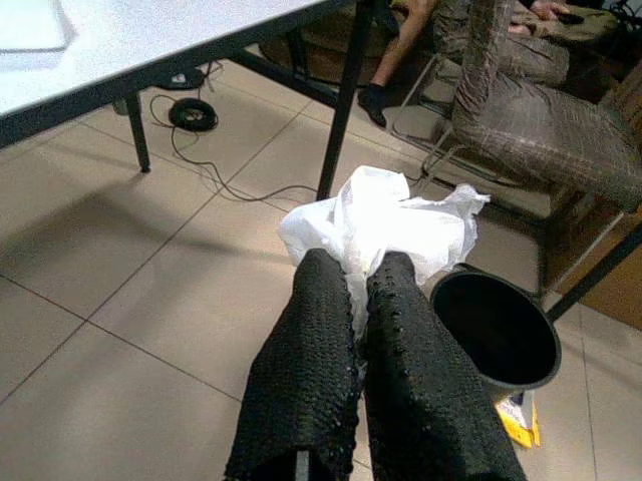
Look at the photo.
How far off is the surface at (200, 301) from whoever took this picture? -> 91.1 cm
Which lies at the greater depth: the surface at (364, 227) or the surface at (207, 339)? -> the surface at (207, 339)
What distance separates the surface at (142, 23) from the camera? -> 28.1 cm
i need the depth for the surface at (176, 170) -> 118.3 cm
Estimate the camera's range to the surface at (61, 33). -> 25.0 cm
distance camera the surface at (538, 383) -> 67.3 cm
Please estimate how far the surface at (176, 170) lies from the surface at (538, 383). -> 103.8 cm
how far apart the surface at (200, 301) and the surface at (142, 23) -> 71.0 cm
